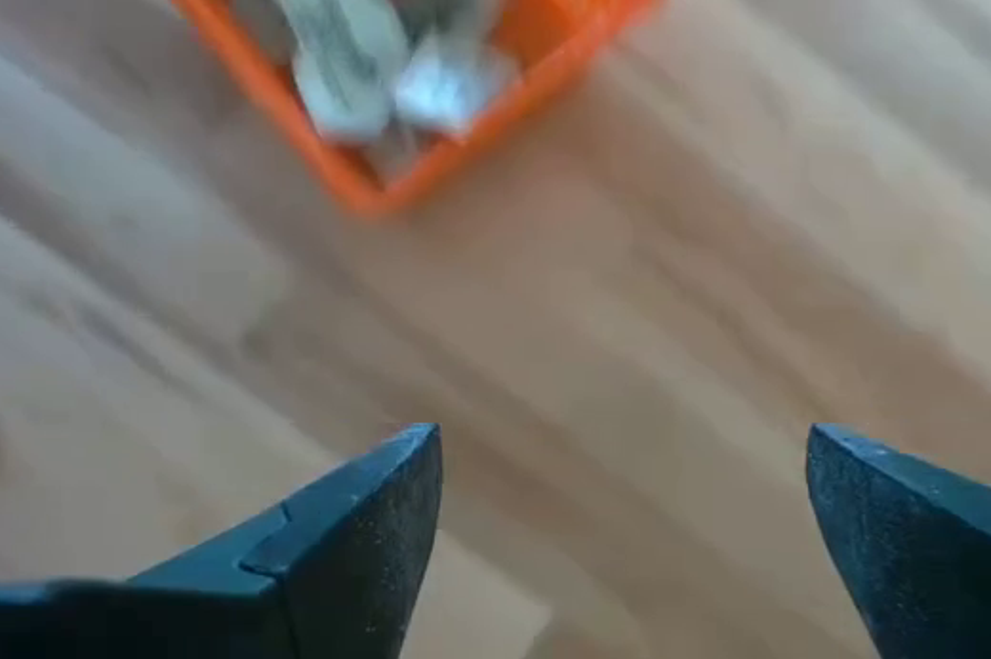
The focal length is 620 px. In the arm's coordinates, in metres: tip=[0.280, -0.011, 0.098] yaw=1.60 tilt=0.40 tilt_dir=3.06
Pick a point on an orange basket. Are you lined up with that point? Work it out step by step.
Orange basket: pixel (557, 27)
Where the gripper would land: (586, 406)
Gap right in the picture ≈ -0.011 m
Gap up in the picture ≈ 0.135 m
Picture right, in the arm's axes = (cos(yaw), sin(yaw)) = (cos(1.60), sin(1.60)) = (-0.029, 1.000)
Picture up, in the arm's axes = (-sin(yaw), cos(yaw)) = (-1.000, -0.029)
Move = gap right · picture right + gap up · picture up = -0.011 · (-0.029, 1.000) + 0.135 · (-1.000, -0.029) = (-0.135, -0.015) m
Target = tip + move = (0.280, -0.011) + (-0.135, -0.015) = (0.145, -0.026) m
Distance to move = √((-0.135)² + (-0.015)²) = 0.136 m
Lined up (within 0.02 m)? 0.136 ≥ 0.02, so no
